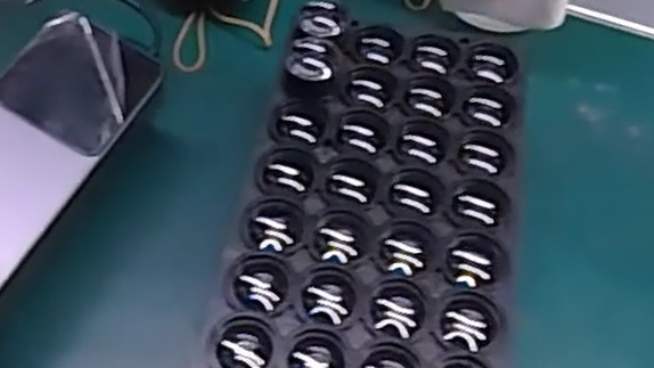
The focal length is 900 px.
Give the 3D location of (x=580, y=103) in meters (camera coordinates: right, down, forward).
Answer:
(0.122, -0.039, 0.434)

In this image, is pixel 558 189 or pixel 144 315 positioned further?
pixel 558 189

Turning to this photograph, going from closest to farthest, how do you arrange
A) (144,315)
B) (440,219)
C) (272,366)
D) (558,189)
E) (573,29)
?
(272,366) → (440,219) → (144,315) → (558,189) → (573,29)

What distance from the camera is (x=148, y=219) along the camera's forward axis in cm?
39.1

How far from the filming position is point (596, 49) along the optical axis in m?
0.457

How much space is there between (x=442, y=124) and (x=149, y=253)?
13.6 centimetres

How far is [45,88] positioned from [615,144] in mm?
258

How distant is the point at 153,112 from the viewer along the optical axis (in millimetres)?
416

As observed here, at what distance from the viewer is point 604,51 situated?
458 millimetres

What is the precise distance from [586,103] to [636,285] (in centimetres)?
9.3

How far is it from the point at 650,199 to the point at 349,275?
170 mm

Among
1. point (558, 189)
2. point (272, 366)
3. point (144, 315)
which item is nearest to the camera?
point (272, 366)

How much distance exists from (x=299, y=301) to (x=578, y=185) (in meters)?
0.172

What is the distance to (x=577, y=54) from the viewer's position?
1.491 feet

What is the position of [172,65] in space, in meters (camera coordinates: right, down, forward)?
(-0.074, -0.057, 0.426)

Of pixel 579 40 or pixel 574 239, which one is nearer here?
pixel 574 239

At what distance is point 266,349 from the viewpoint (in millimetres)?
299

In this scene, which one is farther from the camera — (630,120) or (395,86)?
(630,120)

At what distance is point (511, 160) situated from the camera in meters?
0.346

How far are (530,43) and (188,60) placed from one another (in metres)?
0.171

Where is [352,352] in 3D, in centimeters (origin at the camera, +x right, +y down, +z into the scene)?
(0.8, 5.4, 29.7)

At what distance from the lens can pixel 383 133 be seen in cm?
34.6

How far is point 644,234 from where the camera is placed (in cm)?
40.3
